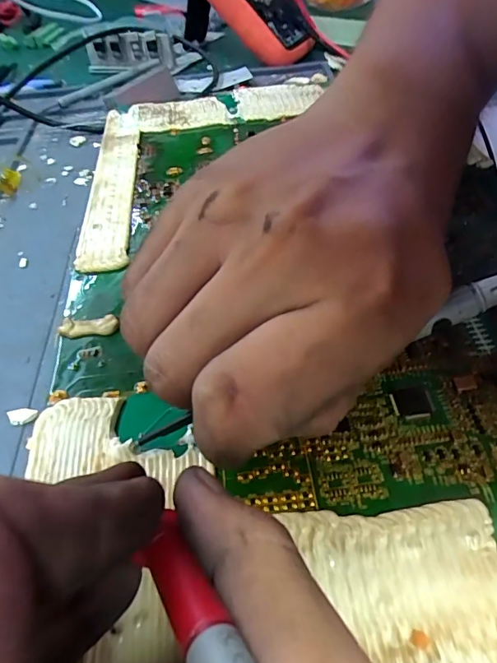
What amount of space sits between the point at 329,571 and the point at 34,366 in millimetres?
170

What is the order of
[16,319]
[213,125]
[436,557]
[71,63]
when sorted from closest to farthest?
[436,557]
[16,319]
[213,125]
[71,63]

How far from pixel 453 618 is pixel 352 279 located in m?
0.085

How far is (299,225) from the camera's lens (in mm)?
101

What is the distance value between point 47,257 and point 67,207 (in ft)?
0.173

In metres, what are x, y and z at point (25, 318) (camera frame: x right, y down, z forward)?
(-0.119, -0.007, 0.244)

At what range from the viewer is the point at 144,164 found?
262 mm

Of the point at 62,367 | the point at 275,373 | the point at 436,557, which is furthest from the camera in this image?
the point at 62,367

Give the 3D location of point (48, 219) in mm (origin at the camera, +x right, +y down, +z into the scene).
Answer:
(-134, -75, 307)

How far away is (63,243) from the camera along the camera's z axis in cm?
28.8

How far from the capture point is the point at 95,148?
0.364 metres

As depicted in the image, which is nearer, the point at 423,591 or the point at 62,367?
the point at 423,591

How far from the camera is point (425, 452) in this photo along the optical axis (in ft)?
0.455

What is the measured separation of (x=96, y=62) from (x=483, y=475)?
1.715 ft

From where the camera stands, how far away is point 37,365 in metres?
0.224

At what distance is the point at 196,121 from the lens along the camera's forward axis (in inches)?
11.37

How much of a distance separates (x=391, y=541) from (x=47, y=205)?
0.990 feet

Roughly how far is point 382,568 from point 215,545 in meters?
0.055

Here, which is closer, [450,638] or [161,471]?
[450,638]

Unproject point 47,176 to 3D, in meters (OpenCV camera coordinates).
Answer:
(-0.150, -0.116, 0.342)

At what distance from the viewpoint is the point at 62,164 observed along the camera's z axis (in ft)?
1.158

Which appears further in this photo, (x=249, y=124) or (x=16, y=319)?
(x=249, y=124)

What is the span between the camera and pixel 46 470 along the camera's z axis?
0.141 metres
